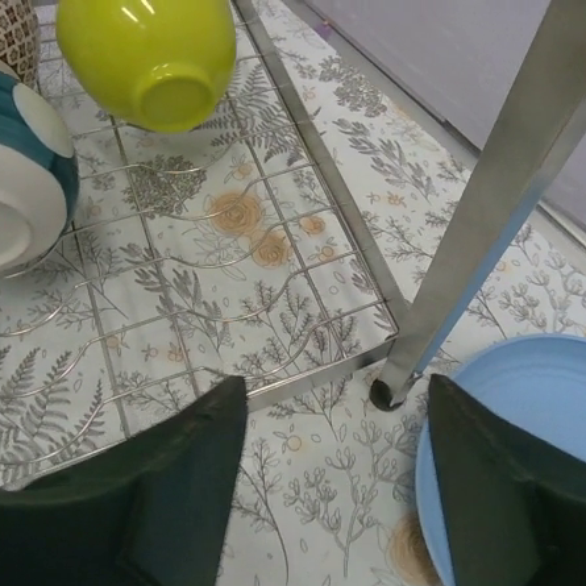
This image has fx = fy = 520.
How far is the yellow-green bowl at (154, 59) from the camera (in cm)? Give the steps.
Physical size ≈ 9.7 cm
Edges: (70, 66), (232, 66)
Size in the image = 232 - 70 = 162 px
Distance from the camera = focal length · physical size / size in the image = 520 · 9.7 / 162 = 31.1 cm
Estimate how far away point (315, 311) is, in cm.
35.7
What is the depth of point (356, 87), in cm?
45.6
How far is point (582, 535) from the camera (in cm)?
5.4
